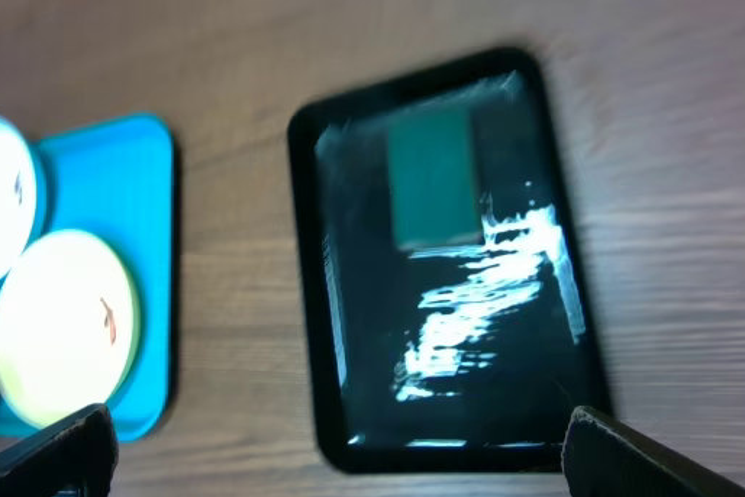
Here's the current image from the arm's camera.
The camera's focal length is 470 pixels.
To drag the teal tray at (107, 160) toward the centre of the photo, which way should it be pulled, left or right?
Right.
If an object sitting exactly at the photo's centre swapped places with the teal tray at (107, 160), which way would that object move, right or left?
Left.
